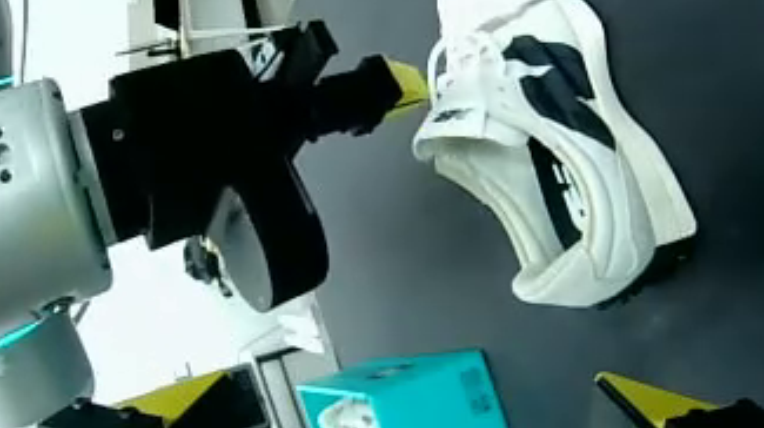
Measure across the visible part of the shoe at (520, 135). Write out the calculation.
Physical span ≈ 13.1 cm
Edges: (442, 174), (614, 90)
Apparent span = √((614 − 442)² + (174 − 90)²) = 191 px
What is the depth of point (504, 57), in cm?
31.7
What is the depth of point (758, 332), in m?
0.251
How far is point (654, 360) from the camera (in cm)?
32.8
